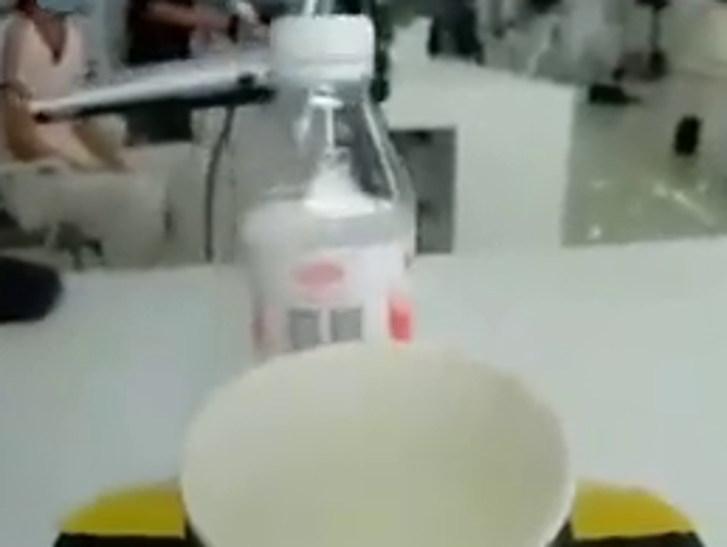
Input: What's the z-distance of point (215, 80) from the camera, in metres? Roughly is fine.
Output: 0.47
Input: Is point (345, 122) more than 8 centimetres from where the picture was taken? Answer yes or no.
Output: yes
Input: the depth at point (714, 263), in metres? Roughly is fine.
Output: 0.43
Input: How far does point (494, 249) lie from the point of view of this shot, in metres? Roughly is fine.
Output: 1.94
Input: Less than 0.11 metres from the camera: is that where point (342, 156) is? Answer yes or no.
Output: no
